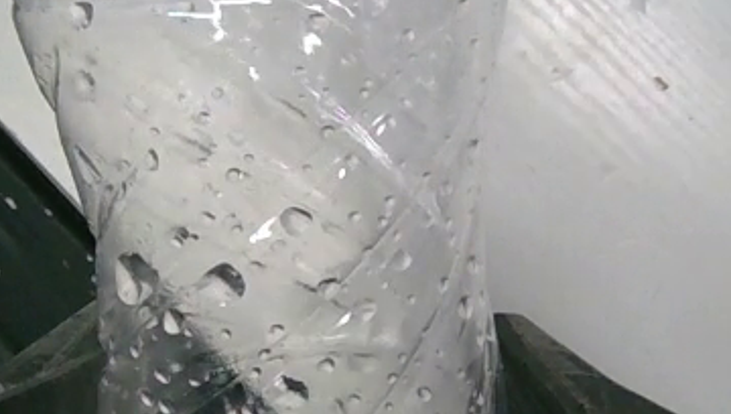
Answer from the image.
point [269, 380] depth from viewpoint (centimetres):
10.1
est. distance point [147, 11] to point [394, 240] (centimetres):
3.8
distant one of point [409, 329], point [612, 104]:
point [612, 104]
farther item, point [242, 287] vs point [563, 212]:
point [563, 212]
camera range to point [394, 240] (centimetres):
10.2
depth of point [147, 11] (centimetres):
9.3
